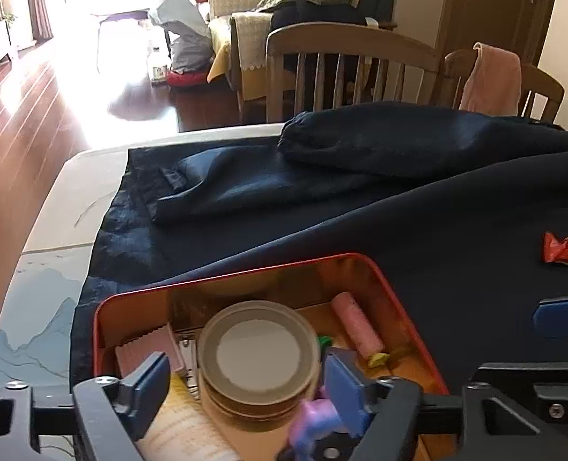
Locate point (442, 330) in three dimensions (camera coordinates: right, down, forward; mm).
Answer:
(129, 77, 300)

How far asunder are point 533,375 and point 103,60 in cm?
345.4

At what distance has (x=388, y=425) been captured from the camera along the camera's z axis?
7.8 cm

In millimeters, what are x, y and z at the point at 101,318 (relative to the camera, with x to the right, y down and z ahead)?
(-108, 52, 218)

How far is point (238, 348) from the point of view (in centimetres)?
24.4

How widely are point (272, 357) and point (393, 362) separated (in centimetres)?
8.0

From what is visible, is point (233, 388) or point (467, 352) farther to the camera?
point (467, 352)

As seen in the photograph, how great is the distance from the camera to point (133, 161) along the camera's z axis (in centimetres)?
41.8

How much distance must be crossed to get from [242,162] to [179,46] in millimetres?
2110

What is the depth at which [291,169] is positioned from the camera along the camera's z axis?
430 mm

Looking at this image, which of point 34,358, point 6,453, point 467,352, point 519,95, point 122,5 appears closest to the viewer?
point 6,453

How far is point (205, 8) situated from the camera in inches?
99.98

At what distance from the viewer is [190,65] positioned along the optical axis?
2.22 meters

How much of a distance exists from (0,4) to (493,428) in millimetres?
4500

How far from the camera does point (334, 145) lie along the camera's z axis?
1.395 feet

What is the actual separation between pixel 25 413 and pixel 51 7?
4.68m

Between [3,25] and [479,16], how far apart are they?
154.18 inches

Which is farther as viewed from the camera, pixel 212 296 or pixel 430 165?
pixel 430 165

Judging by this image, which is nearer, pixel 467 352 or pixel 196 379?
pixel 196 379

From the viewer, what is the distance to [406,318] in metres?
0.23

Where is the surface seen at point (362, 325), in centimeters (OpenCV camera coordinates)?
(5.5, 6.5, 27.0)

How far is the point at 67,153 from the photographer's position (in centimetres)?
185.7

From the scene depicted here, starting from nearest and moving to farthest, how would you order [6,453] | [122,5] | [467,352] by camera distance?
[6,453] < [467,352] < [122,5]
